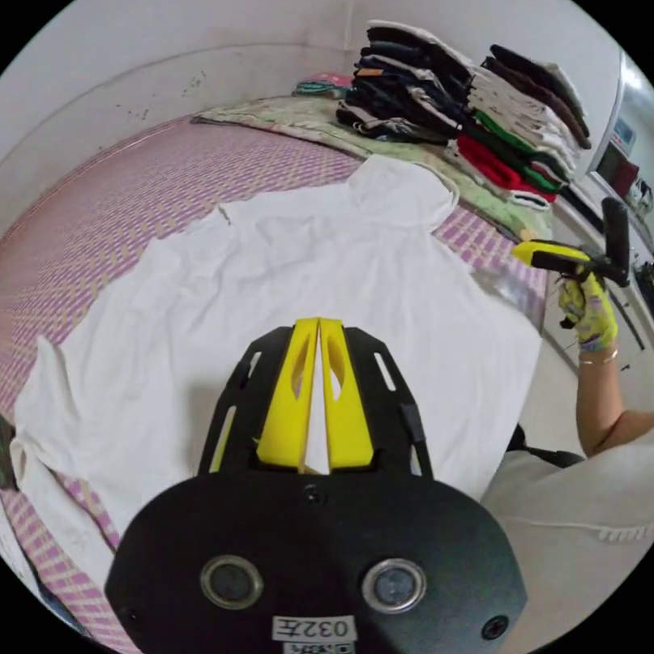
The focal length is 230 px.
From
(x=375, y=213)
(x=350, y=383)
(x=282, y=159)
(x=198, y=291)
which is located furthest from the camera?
(x=282, y=159)

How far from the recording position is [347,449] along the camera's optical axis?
64 millimetres

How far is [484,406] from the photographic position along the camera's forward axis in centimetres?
23.6

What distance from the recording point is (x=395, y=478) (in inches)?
2.02

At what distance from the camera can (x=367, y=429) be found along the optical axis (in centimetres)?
7.0

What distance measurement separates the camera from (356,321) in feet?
0.929

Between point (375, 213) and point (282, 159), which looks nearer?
point (375, 213)

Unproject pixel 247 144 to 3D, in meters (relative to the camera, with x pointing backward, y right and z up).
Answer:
(-0.657, -0.296, 0.676)

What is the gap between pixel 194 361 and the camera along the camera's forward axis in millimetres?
241

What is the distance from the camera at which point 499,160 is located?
0.409m

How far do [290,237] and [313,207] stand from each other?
0.315ft

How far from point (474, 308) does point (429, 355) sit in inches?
5.09

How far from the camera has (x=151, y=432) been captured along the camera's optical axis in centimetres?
19.3

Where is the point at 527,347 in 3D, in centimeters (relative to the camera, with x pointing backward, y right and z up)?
(-28.2, 32.0, -3.5)

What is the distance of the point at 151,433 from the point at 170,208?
47.9 centimetres

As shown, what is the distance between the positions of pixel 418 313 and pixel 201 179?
637 mm

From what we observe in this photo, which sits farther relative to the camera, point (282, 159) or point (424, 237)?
point (282, 159)

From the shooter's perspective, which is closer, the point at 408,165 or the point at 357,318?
the point at 357,318

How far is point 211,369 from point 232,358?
2.8 centimetres

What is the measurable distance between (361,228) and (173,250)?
0.335 meters

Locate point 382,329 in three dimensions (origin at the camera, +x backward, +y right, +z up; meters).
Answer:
(-0.281, 0.069, -0.003)

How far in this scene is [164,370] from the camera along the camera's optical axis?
23.1cm

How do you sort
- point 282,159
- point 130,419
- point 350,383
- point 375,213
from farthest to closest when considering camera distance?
point 282,159, point 375,213, point 130,419, point 350,383
